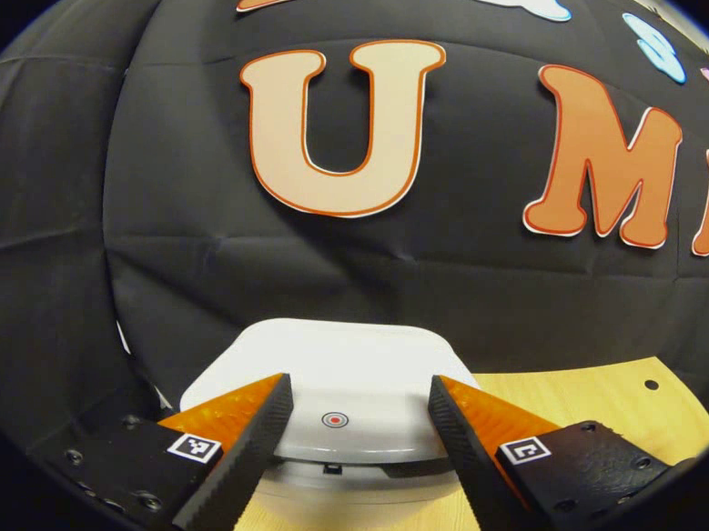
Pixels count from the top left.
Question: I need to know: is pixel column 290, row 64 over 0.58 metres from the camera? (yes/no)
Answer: no

